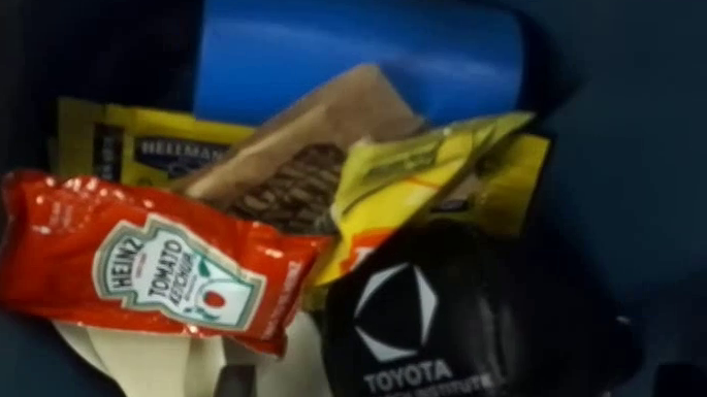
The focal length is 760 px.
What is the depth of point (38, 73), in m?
0.140
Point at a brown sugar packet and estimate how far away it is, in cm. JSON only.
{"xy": [272, 180], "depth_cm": 14.5}
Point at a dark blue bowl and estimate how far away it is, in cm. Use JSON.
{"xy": [38, 10], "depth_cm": 12.5}
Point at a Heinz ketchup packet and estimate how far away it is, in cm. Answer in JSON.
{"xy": [121, 258], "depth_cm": 14.5}
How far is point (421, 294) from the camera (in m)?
0.150
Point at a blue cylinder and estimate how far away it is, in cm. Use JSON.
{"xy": [295, 29], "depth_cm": 13.4}
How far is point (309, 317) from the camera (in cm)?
17.0
